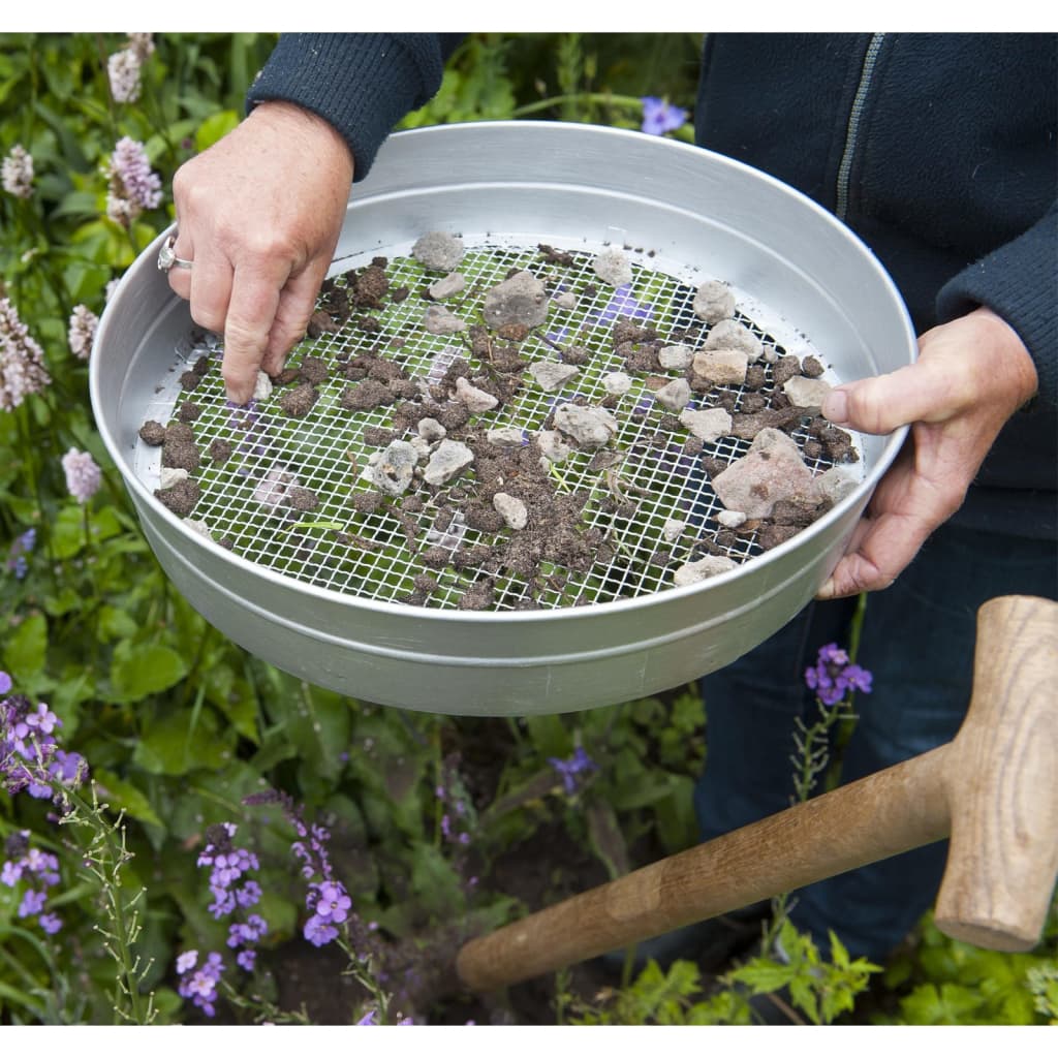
The distance from the camera to the small stone located at (703, 569) is 75.7 cm.
Looking through the camera, the large grey rock located at (767, 477) is about 79.4 cm away.
The distance between the camera and the jacket sleeve located at (356, 82) comes out to 81.2 cm.
The z-distance from the camera to the garden sieve located at (630, 502) is 79.4 cm.
The depth at the wire mesh screen located at (431, 528) is 78.7 cm.
In this image, the depth of the spot at pixel (235, 324) is roughly 78.8 cm.
From the viewpoint of this photo, the spot at pixel (704, 457) is 82.1 cm away.
